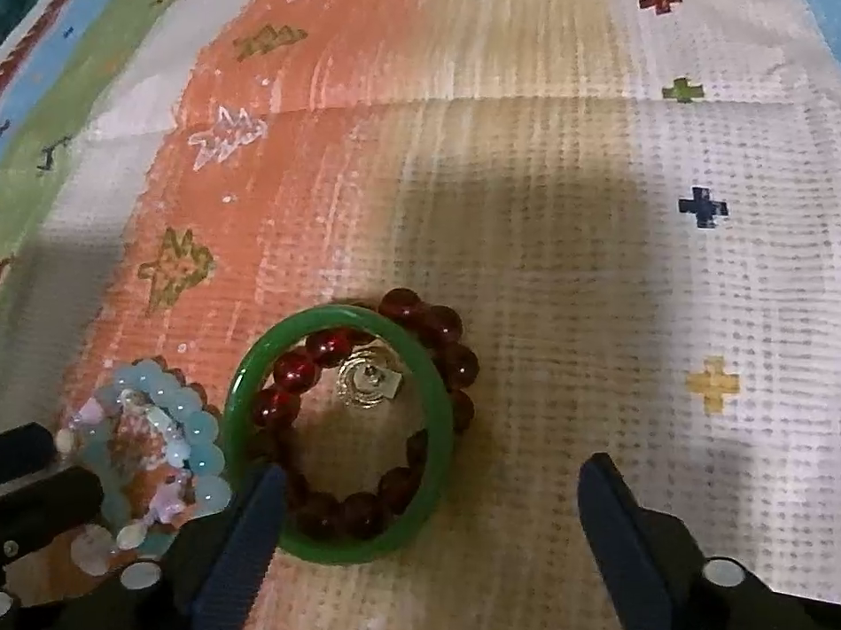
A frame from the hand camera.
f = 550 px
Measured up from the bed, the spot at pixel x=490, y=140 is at 0.00 m.
